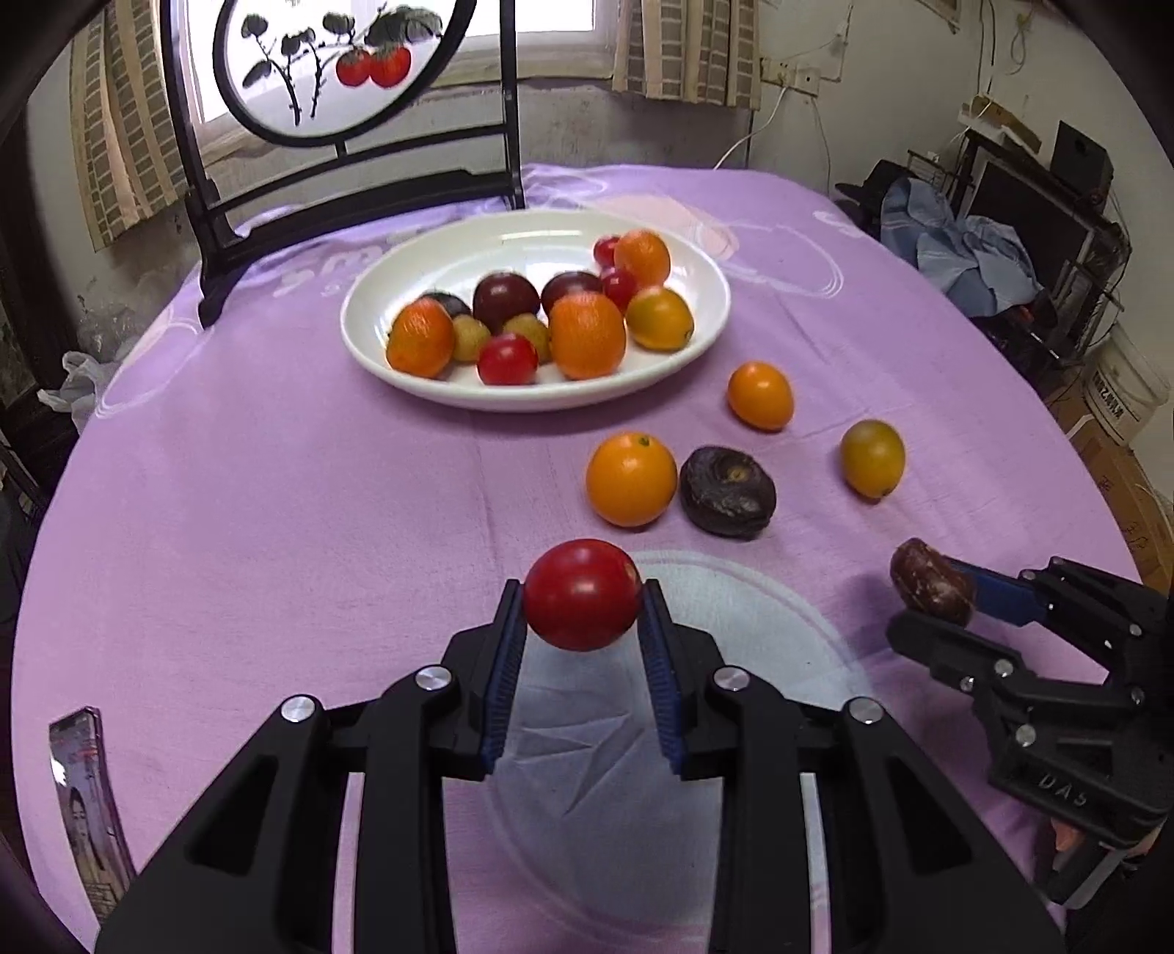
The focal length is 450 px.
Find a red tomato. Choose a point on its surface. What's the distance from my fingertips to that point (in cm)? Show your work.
Where the fingertips would meet: pixel (579, 601), depth ≈ 13.1 cm
Red tomato: pixel (582, 593), depth ≈ 10.3 cm
Forward = object depth - fingertip depth = 10.3 - 13.1 = -2.8 cm
Right of the fingertips ≈ 0.1 cm
Down from the fingertips ≈ -0.9 cm
Total distance = √(forward² + right² + down²) = √((-2.8)² + 0.1² + (-0.9)²) = 2.9 cm
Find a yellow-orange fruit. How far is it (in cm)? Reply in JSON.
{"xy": [872, 459], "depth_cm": 19.0}
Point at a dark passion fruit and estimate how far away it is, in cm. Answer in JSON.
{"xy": [727, 490], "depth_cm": 18.3}
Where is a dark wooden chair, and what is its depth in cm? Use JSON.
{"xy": [353, 198], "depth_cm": 35.1}
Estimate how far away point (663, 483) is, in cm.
17.6
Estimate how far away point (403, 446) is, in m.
0.221
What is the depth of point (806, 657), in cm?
15.9
